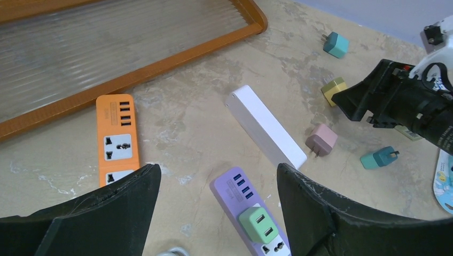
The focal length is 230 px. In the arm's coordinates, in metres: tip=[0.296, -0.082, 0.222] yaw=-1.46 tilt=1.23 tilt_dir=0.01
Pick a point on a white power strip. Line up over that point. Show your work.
White power strip: pixel (268, 133)
Where the gripper would land: (185, 199)
Error right in the picture: about 0.113 m
Error up in the picture: about 0.094 m
Picture right, in the arm's axes = (cos(yaw), sin(yaw)) = (cos(-1.46), sin(-1.46)) = (0.111, -0.994)
Picture up, in the arm's axes = (-sin(yaw), cos(yaw)) = (0.994, 0.111)
Move = error right * picture right + error up * picture up = 0.113 * (0.111, -0.994) + 0.094 * (0.994, 0.111) = (0.106, -0.102) m
New position = tip + move = (0.296, -0.082) + (0.106, -0.102) = (0.402, -0.184) m
Distance to move = sqrt(0.106^2 + (-0.102)^2) = 0.147 m
Lined up before the move (within 0.02 m)? 0.147 >= 0.02, so no
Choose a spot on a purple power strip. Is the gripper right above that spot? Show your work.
Purple power strip: pixel (228, 186)
Where the gripper would land: (185, 199)
Error right in the picture: about 0.057 m
Error up in the picture: about 0.016 m
Picture right, in the arm's axes = (cos(yaw), sin(yaw)) = (cos(-1.46), sin(-1.46)) = (0.111, -0.994)
Picture up, in the arm's axes = (-sin(yaw), cos(yaw)) = (0.994, 0.111)
Move = error right * picture right + error up * picture up = 0.057 * (0.111, -0.994) + 0.016 * (0.994, 0.111) = (0.022, -0.055) m
New position = tip + move = (0.296, -0.082) + (0.022, -0.055) = (0.318, -0.137) m
Distance to move = sqrt(0.022^2 + (-0.055)^2) = 0.059 m
Lined up (within 0.02 m)? 0.059 >= 0.02, so no
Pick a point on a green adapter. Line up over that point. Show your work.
Green adapter: pixel (255, 221)
Where the gripper would land: (185, 199)
Error right in the picture: about 0.078 m
Error up in the picture: about -0.030 m
Picture right, in the arm's axes = (cos(yaw), sin(yaw)) = (cos(-1.46), sin(-1.46)) = (0.111, -0.994)
Picture up, in the arm's axes = (-sin(yaw), cos(yaw)) = (0.994, 0.111)
Move = error right * picture right + error up * picture up = 0.078 * (0.111, -0.994) + (-0.030) * (0.994, 0.111) = (-0.021, -0.081) m
New position = tip + move = (0.296, -0.082) + (-0.021, -0.081) = (0.275, -0.163) m
Distance to move = sqrt((-0.021)^2 + (-0.081)^2) = 0.084 m
Lined up before the move (within 0.02 m)? 0.084 >= 0.02, so no
